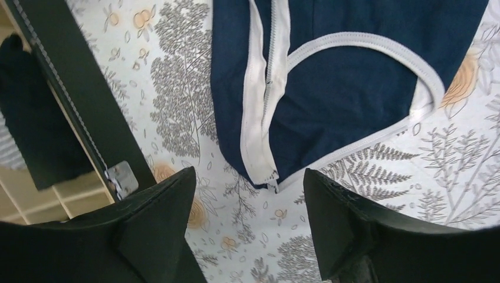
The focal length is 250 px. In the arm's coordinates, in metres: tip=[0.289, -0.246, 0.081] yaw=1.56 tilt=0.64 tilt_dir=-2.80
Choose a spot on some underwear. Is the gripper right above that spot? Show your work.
Underwear: at (265, 171)
Where the gripper would land: (261, 155)
Error right in the image: about 0.002 m
Error up in the image: about -0.013 m
Image right, in the arm's axes = (cos(yaw), sin(yaw)) = (cos(1.56), sin(1.56)) = (0.011, 1.000)
Image up, in the arm's axes = (-sin(yaw), cos(yaw)) = (-1.000, 0.011)
Move = error right * image right + error up * image up = 0.002 * (0.011, 1.000) + (-0.013) * (-1.000, 0.011) = (0.013, 0.002) m
Goal = tip + move = (0.289, -0.246) + (0.013, 0.002) = (0.302, -0.244) m
Length of the move = sqrt(0.013^2 + 0.002^2) = 0.013 m
Lined up (within 0.02 m)? 0.013 < 0.02, so yes
